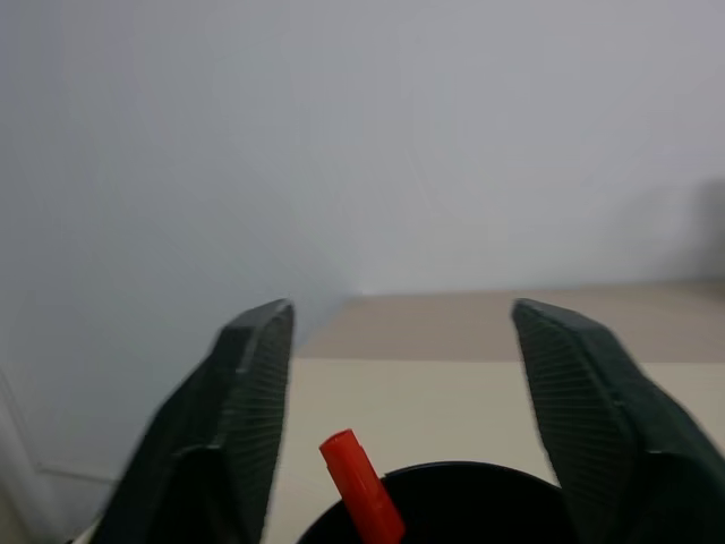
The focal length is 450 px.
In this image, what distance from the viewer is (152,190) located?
77.1 cm

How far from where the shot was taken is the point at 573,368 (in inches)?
2.84

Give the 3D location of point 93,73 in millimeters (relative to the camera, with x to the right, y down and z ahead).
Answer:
(-463, -345, 756)

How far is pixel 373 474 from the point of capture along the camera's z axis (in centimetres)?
17.8

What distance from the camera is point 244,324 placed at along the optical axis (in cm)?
8.0

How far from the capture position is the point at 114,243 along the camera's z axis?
2.686 ft

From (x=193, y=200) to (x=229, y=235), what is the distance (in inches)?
3.40

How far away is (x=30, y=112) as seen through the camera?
802 millimetres

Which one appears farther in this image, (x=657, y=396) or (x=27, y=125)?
(x=27, y=125)

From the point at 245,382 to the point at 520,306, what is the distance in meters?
0.065

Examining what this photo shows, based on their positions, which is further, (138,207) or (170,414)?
(138,207)

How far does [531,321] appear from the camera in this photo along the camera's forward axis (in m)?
0.093

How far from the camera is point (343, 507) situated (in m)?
0.179

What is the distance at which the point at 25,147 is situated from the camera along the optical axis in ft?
2.715

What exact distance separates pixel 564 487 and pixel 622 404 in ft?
0.091

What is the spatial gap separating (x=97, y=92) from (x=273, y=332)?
2.856 ft

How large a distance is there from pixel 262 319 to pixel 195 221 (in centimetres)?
73.6

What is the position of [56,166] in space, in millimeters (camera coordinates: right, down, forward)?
(-570, -200, 816)

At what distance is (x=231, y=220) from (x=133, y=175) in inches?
7.95

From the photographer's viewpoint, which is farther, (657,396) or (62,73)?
(62,73)

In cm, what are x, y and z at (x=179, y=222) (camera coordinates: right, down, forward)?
(-31.8, -8.8, 76.9)
